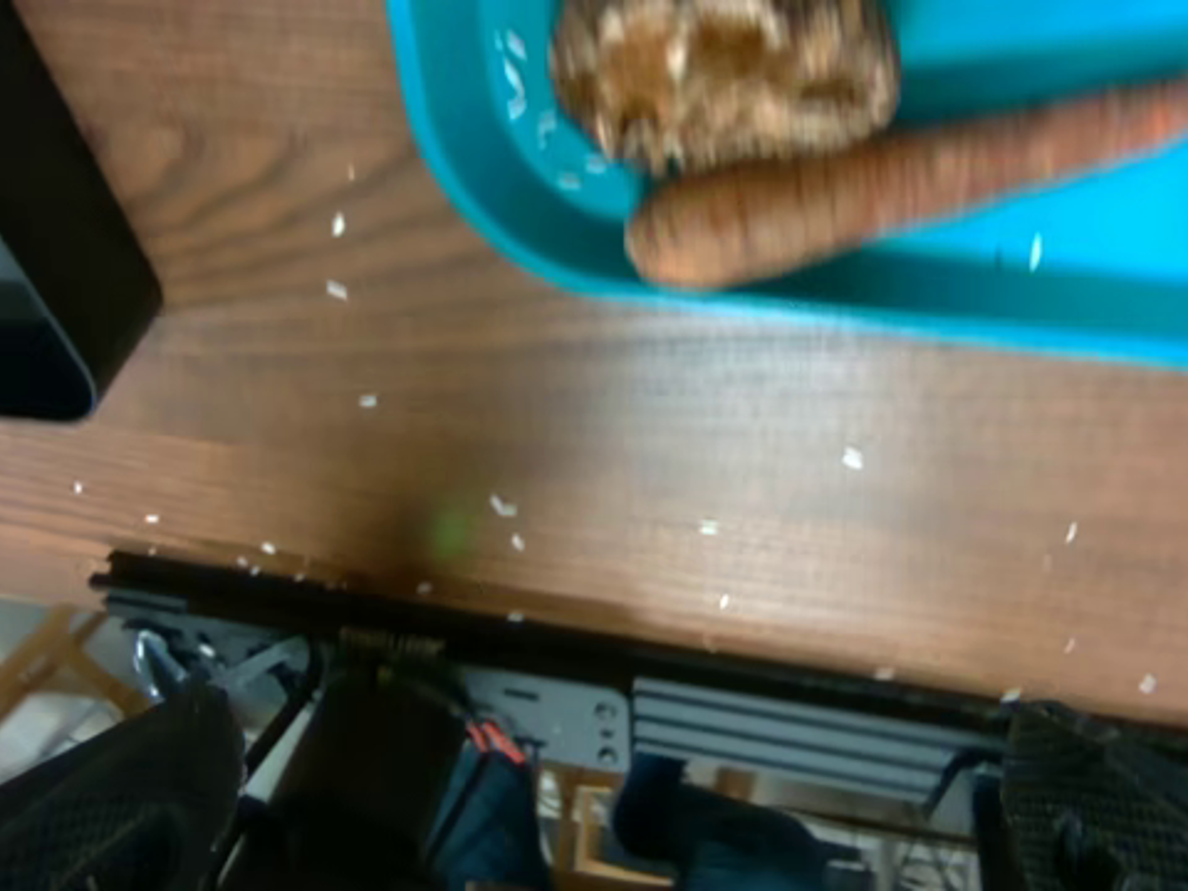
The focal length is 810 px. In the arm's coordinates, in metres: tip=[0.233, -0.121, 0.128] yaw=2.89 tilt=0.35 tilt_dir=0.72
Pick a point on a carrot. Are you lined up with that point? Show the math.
Carrot: at (736, 223)
Where the gripper would land: (725, 265)
Error right in the picture: about 0.002 m
Error up in the picture: about 0.010 m
Picture right, in the arm's axes = (cos(yaw), sin(yaw)) = (cos(2.89), sin(2.89)) = (-0.969, 0.249)
Picture up, in the arm's axes = (-sin(yaw), cos(yaw)) = (-0.249, -0.969)
Move = error right * picture right + error up * picture up = 0.002 * (-0.969, 0.249) + 0.010 * (-0.249, -0.969) = (-0.004, -0.009) m
New position = tip + move = (0.233, -0.121) + (-0.004, -0.009) = (0.229, -0.130) m
Distance to move = sqrt((-0.004)^2 + (-0.009)^2) = 0.010 m
Lined up (within 0.02 m)? 0.010 < 0.02, so yes
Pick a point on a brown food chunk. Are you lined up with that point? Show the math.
Brown food chunk: at (704, 82)
Where the gripper would land: (725, 265)
Error right in the picture: about -0.008 m
Error up in the picture: about 0.036 m
Picture right, in the arm's axes = (cos(yaw), sin(yaw)) = (cos(2.89), sin(2.89)) = (-0.969, 0.249)
Picture up, in the arm's axes = (-sin(yaw), cos(yaw)) = (-0.249, -0.969)
Move = error right * picture right + error up * picture up = -0.008 * (-0.969, 0.249) + 0.036 * (-0.249, -0.969) = (-0.001, -0.037) m
New position = tip + move = (0.233, -0.121) + (-0.001, -0.037) = (0.232, -0.158) m
Distance to move = sqrt((-0.001)^2 + (-0.037)^2) = 0.037 m
Lined up (within 0.02 m)? 0.037 >= 0.02, so no
